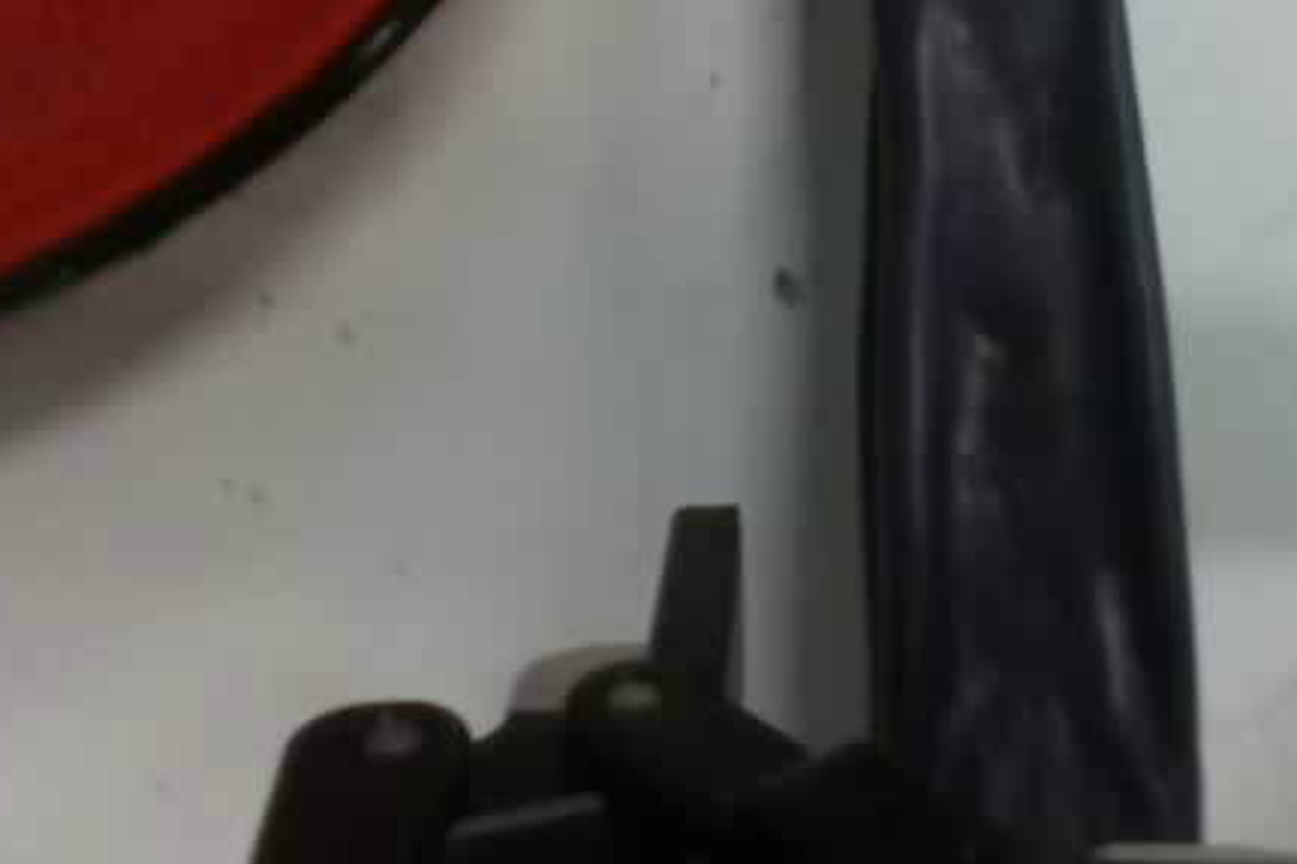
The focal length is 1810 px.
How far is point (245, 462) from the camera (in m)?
0.23
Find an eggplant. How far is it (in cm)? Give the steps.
Pixel: (1033, 687)
Opposite edges: (870, 189), (1143, 176)
Size in pixels = sqrt((1143 - 870)^2 + (189 - 176)^2) = 273 px
Physical size: about 3.1 cm
Distance from the camera = focal length * physical size / size in pixels = 1810 * 3.1 / 273 = 20.6 cm
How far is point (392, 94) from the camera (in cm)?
23.8
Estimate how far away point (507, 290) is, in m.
0.23
